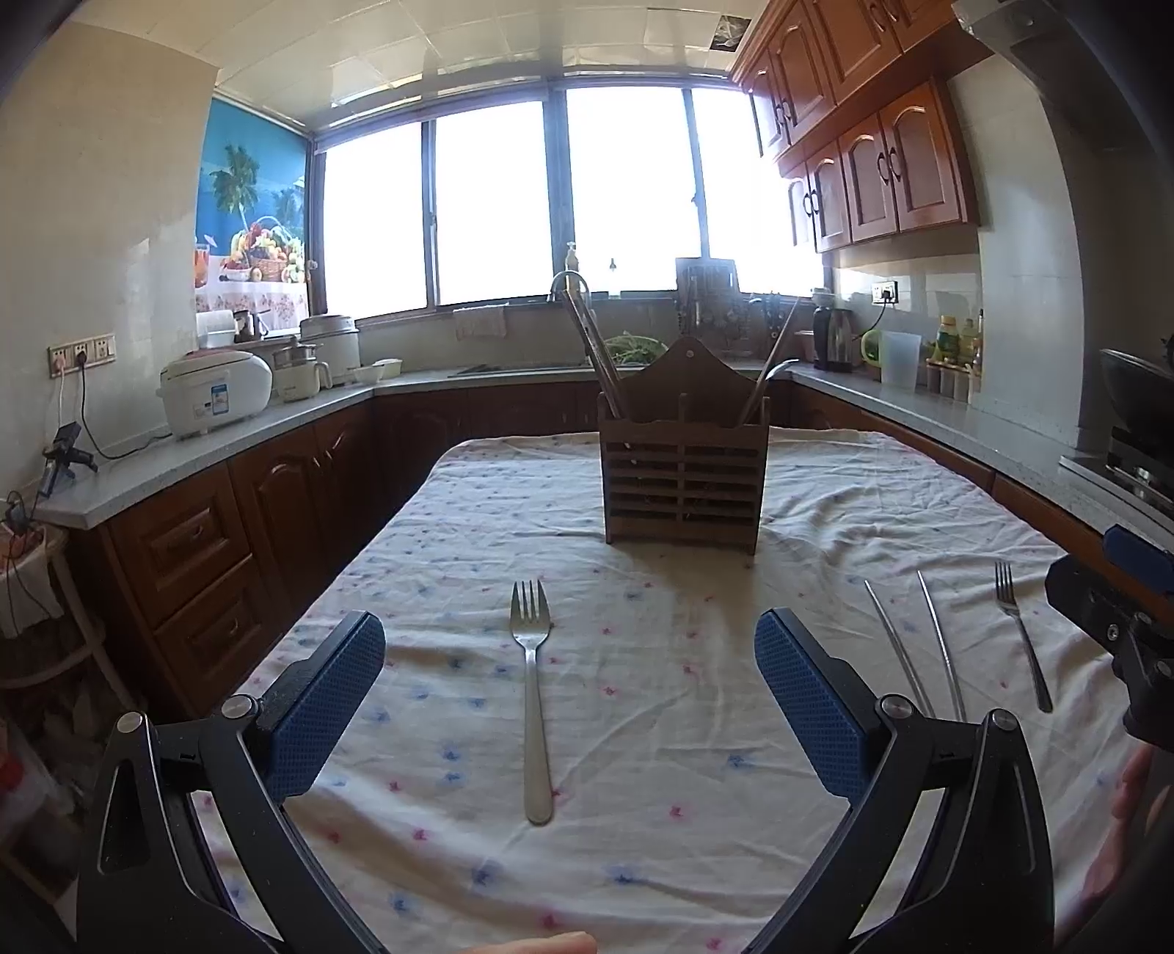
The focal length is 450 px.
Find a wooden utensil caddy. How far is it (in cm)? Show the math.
Position in the image: (682, 472)
Endpoints: (599, 436), (766, 449)
Size in pixels = sqrt((766 - 599)**2 + (449 - 436)**2) = 168 px
True size ~ 14.5 cm
Distance = focal length * true size / size in pixels = 450 * 14.5 / 168 = 38.8 cm
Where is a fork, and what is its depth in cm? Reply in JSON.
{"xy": [527, 614], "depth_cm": 31.7}
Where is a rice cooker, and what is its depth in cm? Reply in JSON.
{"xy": [221, 385], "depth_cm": 95.1}
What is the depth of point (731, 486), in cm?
37.2
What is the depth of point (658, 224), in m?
1.866
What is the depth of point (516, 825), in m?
0.160
